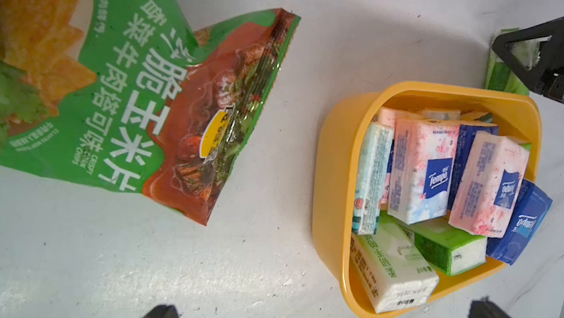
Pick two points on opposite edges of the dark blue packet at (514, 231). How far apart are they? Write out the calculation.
True size: about 7.0 cm
Opposite edges: (497, 259), (540, 189)
Size in pixels = sqrt((540 - 497)^2 + (259 - 189)^2) = 82 px
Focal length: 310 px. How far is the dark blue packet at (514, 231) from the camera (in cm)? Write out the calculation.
Depth = focal length * true size / size in pixels = 310 * 7.0 / 82 = 26.5 cm
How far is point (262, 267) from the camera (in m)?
0.24
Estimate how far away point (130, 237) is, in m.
0.19
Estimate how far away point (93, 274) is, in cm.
18.2
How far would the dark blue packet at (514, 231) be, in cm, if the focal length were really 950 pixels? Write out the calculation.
Depth = focal length * true size / size in pixels = 950 * 7.0 / 82 = 81.1 cm
